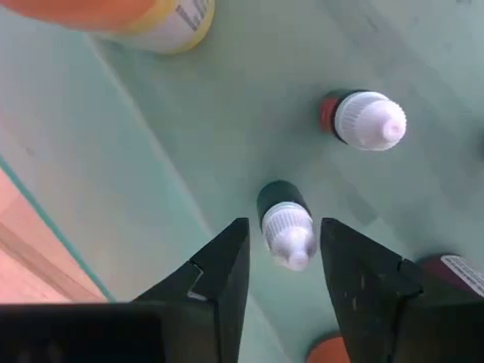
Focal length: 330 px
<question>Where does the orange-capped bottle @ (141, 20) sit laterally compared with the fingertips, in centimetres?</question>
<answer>left 3.4</answer>
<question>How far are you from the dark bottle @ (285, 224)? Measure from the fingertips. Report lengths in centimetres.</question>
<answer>0.9</answer>
